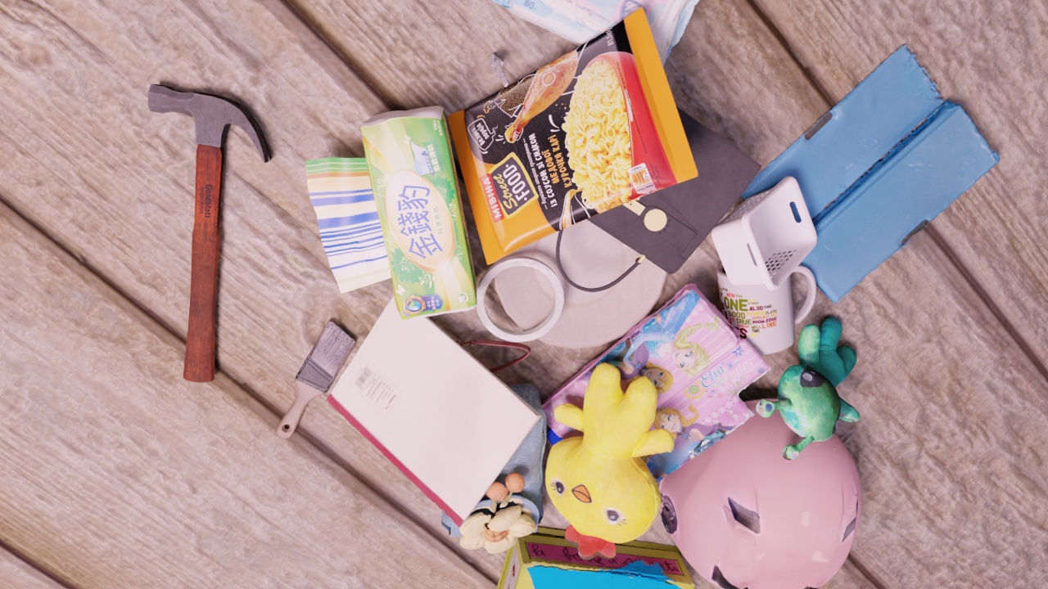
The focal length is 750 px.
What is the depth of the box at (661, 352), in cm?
82.2
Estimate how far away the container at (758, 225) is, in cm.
76.5
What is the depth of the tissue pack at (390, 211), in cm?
73.4
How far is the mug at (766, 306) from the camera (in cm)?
82.1
